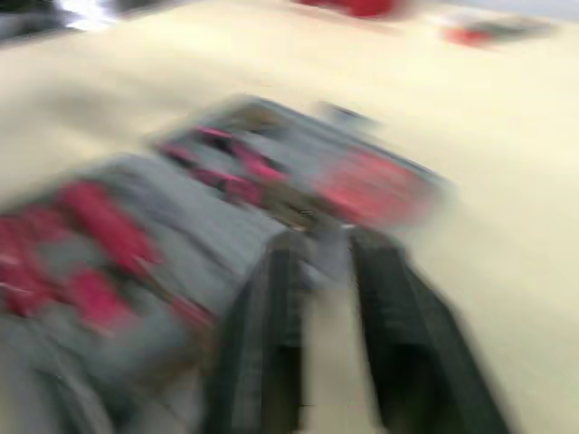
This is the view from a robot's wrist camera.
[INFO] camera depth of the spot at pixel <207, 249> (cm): 19.7
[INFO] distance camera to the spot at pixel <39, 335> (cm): 16.5
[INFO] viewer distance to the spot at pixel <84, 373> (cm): 15.1
